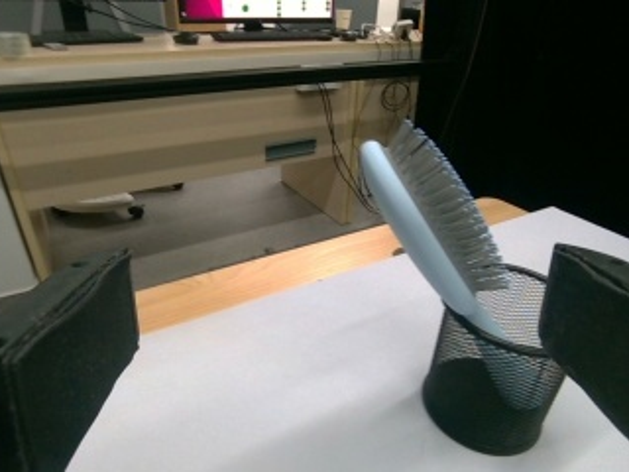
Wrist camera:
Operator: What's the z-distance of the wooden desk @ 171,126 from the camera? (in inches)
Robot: 52.0 in
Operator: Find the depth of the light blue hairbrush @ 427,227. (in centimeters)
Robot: 21.0 cm
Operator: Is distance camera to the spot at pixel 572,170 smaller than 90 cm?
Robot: no
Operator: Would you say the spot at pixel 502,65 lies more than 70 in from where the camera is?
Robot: no
